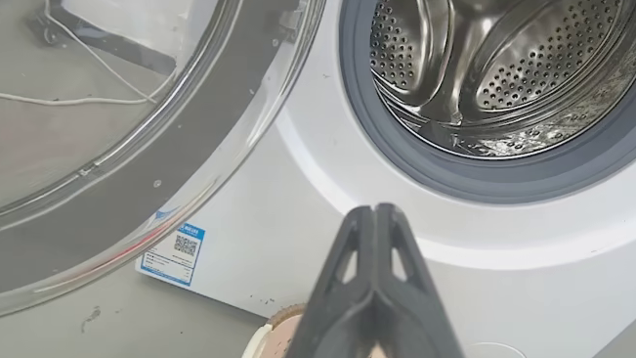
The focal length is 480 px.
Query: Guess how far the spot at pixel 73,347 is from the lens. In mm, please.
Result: around 604 mm
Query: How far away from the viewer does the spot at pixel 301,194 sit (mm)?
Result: around 546 mm
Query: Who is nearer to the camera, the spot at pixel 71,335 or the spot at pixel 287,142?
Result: the spot at pixel 287,142
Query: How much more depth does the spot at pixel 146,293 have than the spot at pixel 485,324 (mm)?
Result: around 93 mm
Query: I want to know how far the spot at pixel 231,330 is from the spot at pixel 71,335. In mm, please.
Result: around 190 mm
